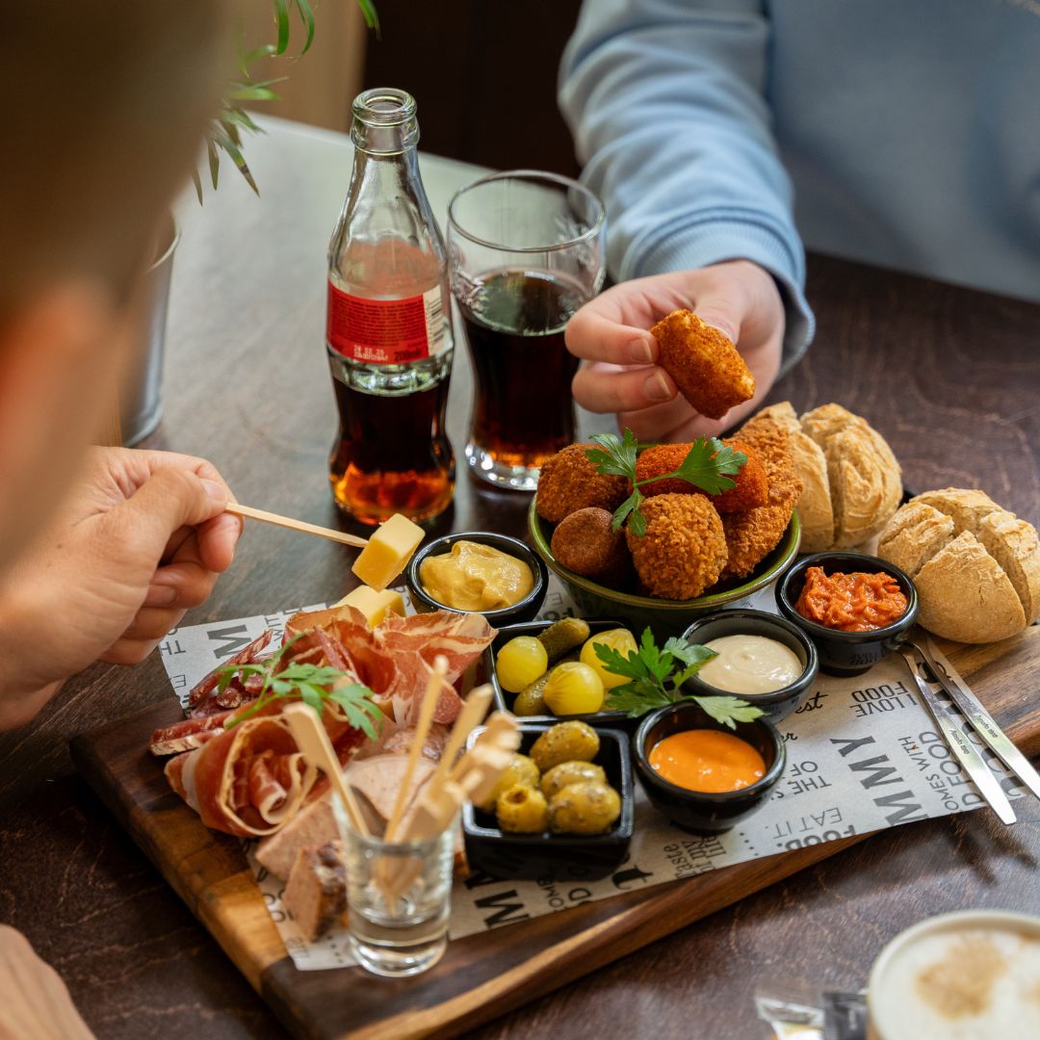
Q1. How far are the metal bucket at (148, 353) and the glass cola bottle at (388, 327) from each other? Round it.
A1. Approx. 13 centimeters

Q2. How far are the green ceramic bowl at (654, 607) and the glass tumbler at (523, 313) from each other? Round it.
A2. Approx. 17 centimeters

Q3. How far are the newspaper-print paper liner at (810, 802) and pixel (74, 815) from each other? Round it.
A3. Approx. 29 centimeters

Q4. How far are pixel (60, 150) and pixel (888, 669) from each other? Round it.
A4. Approx. 48 centimeters

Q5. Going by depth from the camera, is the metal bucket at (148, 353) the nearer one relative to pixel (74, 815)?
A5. No

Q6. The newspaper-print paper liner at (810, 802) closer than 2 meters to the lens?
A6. Yes

